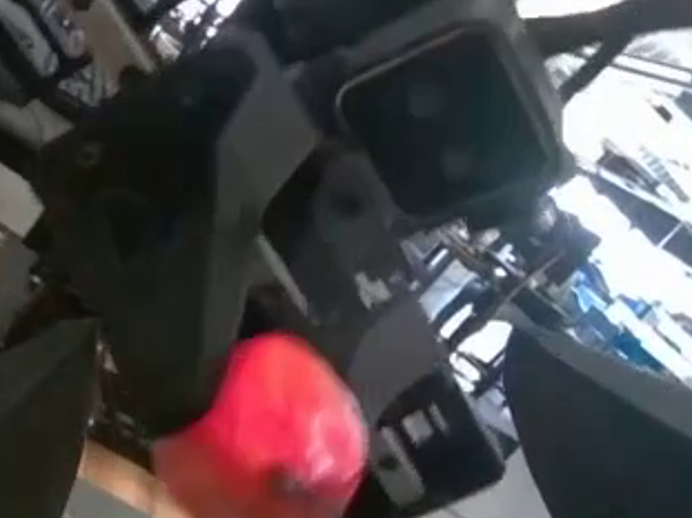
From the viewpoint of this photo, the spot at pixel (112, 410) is 0.573 m away.
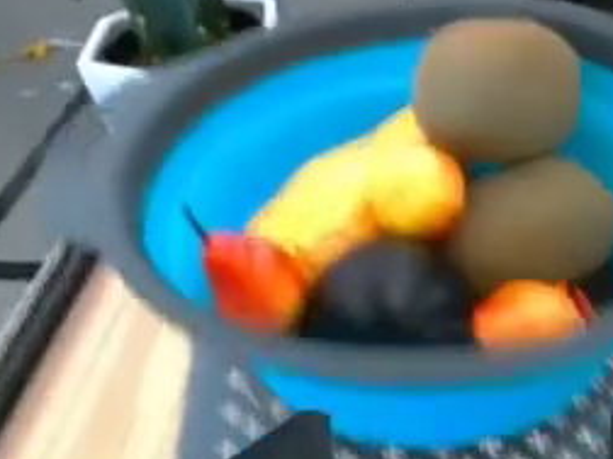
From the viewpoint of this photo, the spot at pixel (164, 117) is 0.310 m away.
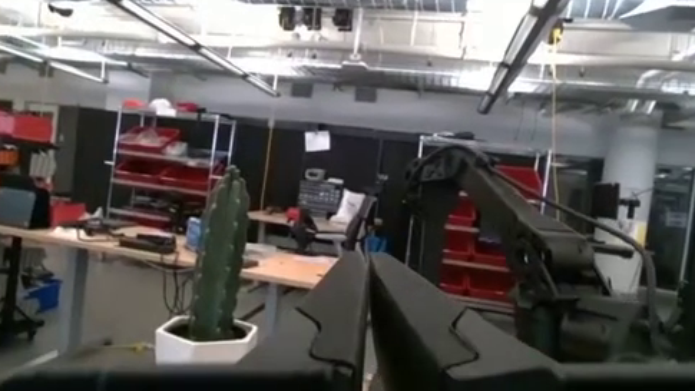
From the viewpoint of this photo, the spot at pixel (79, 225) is 2.406 m away.
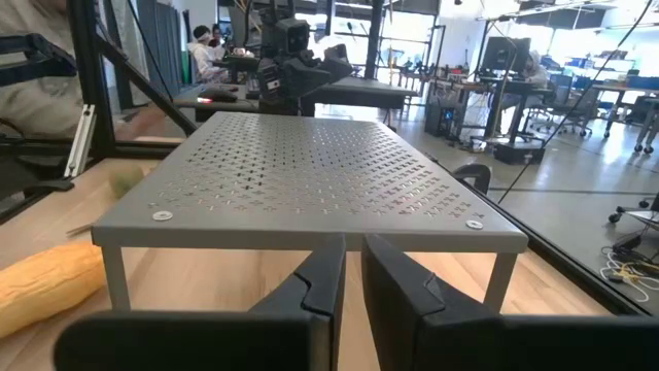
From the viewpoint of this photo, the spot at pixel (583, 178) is 3.710 m away.
